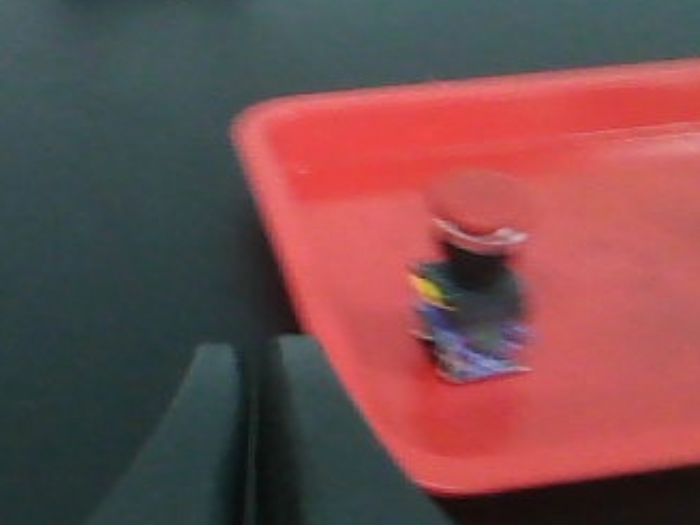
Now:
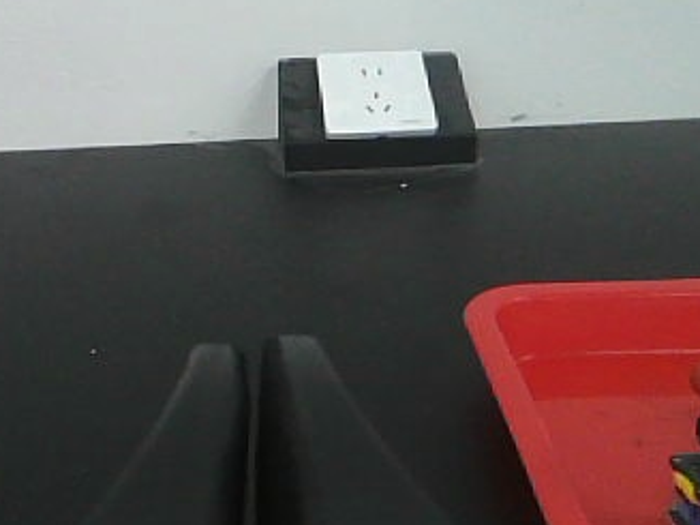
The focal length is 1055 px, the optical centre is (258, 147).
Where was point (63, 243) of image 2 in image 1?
out of view
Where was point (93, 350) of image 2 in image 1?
out of view
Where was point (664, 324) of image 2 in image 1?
[419, 128]
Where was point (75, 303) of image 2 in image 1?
out of view
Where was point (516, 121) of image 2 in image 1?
out of view
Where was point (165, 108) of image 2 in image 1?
out of view
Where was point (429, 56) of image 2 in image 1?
out of view
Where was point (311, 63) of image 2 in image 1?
out of view
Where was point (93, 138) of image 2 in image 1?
out of view
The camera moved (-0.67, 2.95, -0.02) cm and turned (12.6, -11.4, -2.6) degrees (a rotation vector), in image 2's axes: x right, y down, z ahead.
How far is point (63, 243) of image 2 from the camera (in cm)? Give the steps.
In image 1: out of view, so can't triangulate
Depth: about 68.3 cm
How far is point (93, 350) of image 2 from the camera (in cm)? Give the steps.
In image 1: out of view, so can't triangulate
Depth: about 54.6 cm
